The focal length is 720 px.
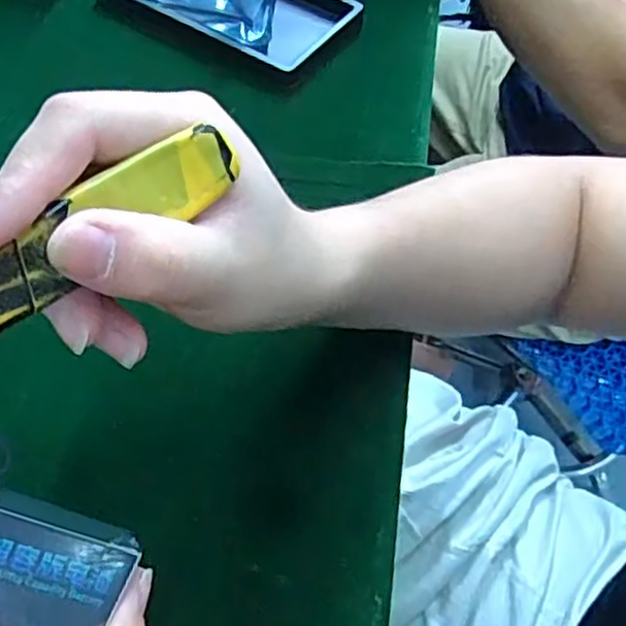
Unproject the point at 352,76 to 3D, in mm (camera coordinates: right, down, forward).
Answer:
(24, -148, 448)

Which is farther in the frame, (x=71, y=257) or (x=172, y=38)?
(x=172, y=38)

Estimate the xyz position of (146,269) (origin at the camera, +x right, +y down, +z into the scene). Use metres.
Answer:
(-0.039, -0.010, 0.164)

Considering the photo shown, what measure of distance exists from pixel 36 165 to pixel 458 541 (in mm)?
433

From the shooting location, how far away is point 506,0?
49.9 centimetres

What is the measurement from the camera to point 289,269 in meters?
0.214

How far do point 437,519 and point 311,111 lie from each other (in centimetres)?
28.2

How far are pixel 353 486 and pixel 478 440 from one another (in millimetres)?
278

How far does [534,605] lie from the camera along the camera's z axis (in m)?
0.501

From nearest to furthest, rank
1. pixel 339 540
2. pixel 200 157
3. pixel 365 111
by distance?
pixel 200 157 < pixel 339 540 < pixel 365 111

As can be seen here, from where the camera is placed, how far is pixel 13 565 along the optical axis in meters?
0.173

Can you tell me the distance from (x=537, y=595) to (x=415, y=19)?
1.301ft

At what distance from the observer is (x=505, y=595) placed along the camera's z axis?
508mm

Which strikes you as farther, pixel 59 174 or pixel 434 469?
pixel 434 469

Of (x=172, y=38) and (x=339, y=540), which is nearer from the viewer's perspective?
(x=339, y=540)

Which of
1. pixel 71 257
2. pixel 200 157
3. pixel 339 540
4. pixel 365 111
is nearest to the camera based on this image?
pixel 71 257

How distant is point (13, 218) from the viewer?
15.7cm

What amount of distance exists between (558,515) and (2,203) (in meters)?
0.485

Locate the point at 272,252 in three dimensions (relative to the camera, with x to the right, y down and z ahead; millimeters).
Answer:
(-12, -18, 204)

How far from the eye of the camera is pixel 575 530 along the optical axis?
535 millimetres

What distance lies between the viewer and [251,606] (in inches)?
10.56

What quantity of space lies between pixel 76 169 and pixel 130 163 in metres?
0.014

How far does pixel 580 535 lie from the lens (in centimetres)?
53.2
